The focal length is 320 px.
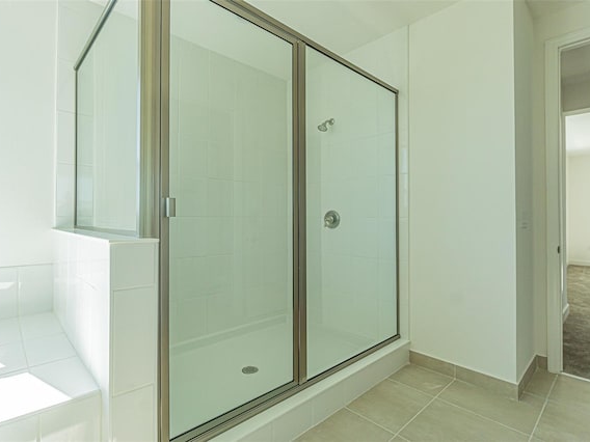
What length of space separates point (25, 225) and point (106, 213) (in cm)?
72

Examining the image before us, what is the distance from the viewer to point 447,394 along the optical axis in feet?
5.78

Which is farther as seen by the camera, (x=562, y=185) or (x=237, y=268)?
(x=562, y=185)

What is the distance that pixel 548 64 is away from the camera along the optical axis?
82.7 inches

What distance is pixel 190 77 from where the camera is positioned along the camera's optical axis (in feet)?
4.83

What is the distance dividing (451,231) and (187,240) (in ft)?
5.24

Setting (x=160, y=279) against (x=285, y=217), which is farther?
(x=285, y=217)

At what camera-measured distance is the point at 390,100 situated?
7.39 feet

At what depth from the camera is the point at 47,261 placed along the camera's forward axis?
1.75m

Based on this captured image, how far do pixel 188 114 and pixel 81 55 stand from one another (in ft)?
2.83

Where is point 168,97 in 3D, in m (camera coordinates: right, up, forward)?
(-0.45, 0.44, 1.13)

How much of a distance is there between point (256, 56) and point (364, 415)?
1.95 m

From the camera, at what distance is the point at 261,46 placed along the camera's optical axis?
1.65 m

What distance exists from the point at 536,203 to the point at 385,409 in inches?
66.0

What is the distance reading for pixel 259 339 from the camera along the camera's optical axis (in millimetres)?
1826

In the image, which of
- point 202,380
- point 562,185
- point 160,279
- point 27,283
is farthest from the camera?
point 562,185

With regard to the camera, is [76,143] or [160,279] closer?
[160,279]

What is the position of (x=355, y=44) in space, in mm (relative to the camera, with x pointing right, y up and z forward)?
(458, 1329, 2364)

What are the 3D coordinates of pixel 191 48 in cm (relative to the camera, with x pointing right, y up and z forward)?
(-47, 78, 144)

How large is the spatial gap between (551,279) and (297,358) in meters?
1.80

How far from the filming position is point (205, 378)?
142 cm

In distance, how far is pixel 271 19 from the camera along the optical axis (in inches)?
57.5

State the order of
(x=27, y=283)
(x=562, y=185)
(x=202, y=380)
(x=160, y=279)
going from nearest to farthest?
(x=160, y=279) → (x=202, y=380) → (x=27, y=283) → (x=562, y=185)
